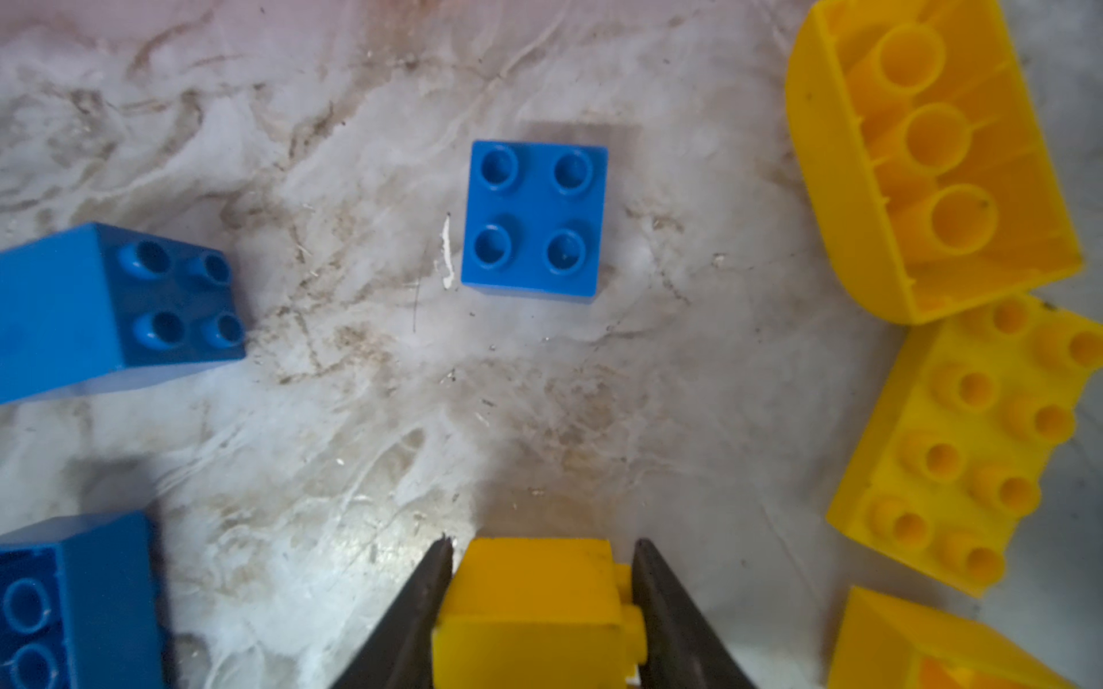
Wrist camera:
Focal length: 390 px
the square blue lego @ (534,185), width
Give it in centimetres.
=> 3.1 cm.
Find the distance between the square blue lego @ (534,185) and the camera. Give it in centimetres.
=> 8.6 cm.
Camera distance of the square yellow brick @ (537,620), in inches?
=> 2.5 in.
